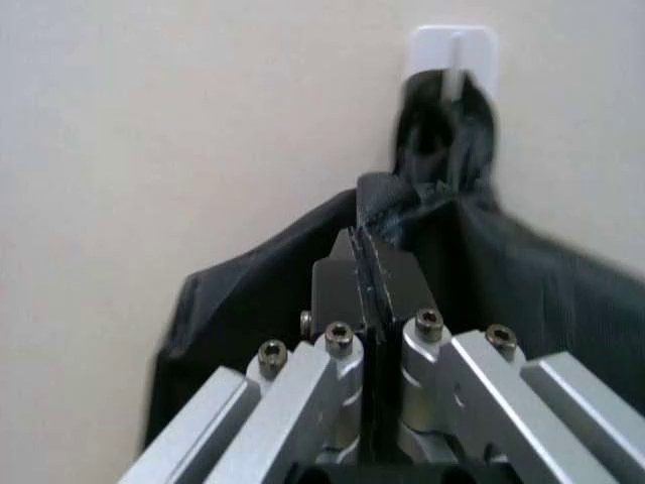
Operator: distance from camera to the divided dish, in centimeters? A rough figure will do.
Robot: not found
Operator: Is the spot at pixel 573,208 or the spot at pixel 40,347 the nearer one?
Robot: spot at pixel 573,208
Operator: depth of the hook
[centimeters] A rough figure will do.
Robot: 20
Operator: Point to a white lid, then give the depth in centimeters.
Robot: can't see any white lid
